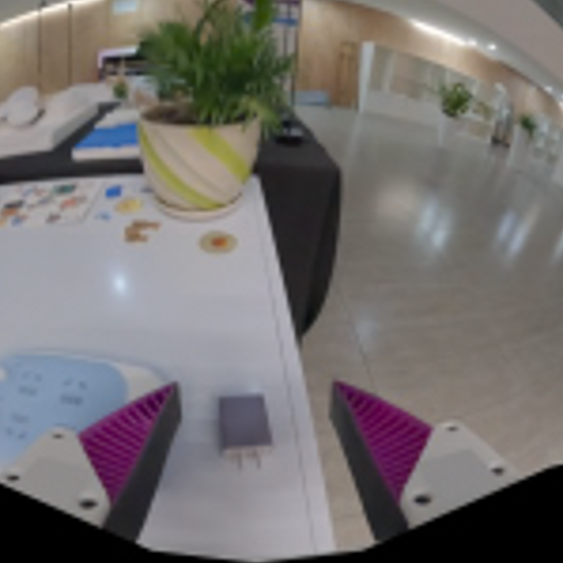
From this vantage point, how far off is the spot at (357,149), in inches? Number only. 137.0
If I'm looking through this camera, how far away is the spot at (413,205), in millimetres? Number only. 2545
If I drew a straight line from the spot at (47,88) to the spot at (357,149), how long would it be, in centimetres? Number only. 503.8
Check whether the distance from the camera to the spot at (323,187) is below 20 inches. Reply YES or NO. NO
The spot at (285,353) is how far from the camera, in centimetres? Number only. 32.2
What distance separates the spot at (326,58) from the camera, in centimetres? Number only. 442.8
